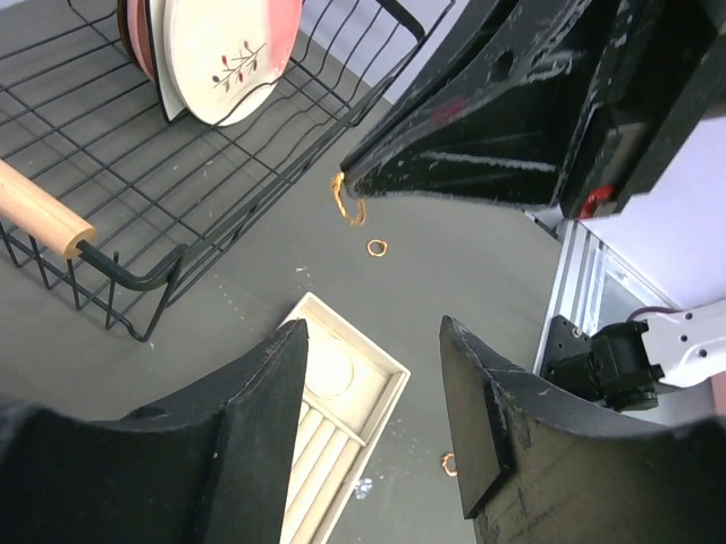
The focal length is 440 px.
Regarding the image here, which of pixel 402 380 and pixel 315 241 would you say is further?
pixel 315 241

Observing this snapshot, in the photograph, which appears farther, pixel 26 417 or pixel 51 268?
pixel 51 268

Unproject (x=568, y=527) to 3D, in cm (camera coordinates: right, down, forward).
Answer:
(2.6, 3.4, 5.8)

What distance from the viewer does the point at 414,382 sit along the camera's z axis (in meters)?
0.477

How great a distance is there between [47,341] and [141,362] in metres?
0.069

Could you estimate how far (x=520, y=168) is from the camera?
159 mm

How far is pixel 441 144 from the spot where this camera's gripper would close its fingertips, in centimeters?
6.9

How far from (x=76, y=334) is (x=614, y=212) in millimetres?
382

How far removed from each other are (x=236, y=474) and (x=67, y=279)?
1.173 ft

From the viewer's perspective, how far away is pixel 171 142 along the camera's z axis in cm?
45.8

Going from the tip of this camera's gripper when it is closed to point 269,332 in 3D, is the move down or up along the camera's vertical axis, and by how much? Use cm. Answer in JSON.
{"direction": "down", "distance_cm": 3.8}

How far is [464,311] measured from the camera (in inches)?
21.78

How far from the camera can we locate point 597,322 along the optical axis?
663 millimetres

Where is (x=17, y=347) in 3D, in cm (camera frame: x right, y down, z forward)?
(-26.4, 5.6, 33.0)

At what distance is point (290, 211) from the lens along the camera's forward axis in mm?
495

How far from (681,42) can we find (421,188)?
0.092m

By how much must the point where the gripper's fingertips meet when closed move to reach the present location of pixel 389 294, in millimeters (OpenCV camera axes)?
(23, 5, 362)

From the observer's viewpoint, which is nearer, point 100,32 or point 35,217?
point 35,217

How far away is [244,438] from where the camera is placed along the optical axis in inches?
3.17

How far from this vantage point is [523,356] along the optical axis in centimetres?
56.7

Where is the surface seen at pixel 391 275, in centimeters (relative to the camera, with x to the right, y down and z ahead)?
(2.7, 0.4, 52.3)

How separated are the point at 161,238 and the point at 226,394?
0.373 meters

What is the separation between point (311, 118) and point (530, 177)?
1.491 ft

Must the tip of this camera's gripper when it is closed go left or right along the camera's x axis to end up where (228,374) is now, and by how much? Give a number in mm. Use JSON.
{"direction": "left", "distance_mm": 31}

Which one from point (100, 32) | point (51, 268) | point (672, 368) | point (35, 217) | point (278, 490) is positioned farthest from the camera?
point (100, 32)

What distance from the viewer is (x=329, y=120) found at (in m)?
0.579

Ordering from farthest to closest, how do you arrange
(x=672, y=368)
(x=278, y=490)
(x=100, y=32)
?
(x=100, y=32) → (x=672, y=368) → (x=278, y=490)
